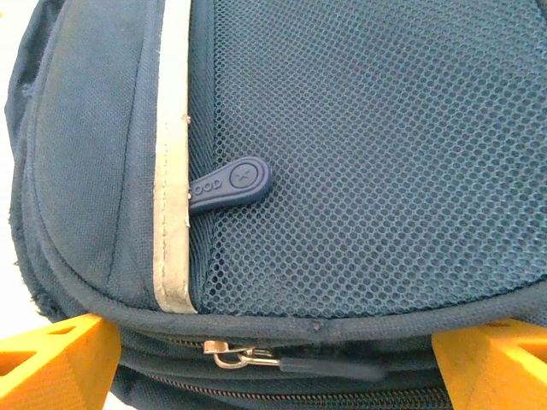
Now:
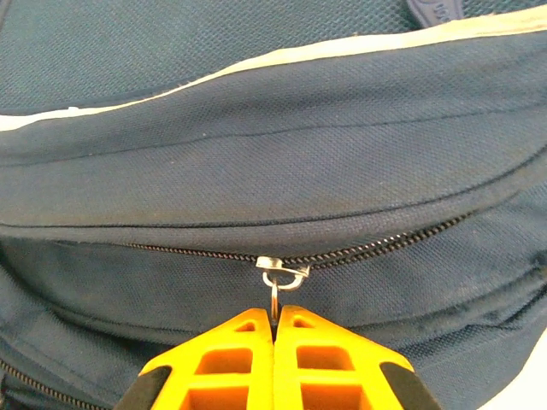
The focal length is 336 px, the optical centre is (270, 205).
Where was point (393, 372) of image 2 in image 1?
on the gripper
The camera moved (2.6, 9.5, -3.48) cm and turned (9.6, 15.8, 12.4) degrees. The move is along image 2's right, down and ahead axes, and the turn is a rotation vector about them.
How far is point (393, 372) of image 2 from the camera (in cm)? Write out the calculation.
Same point in image 1: it moves with the camera, so can't triangulate
Depth by eye ≈ 6.0 cm
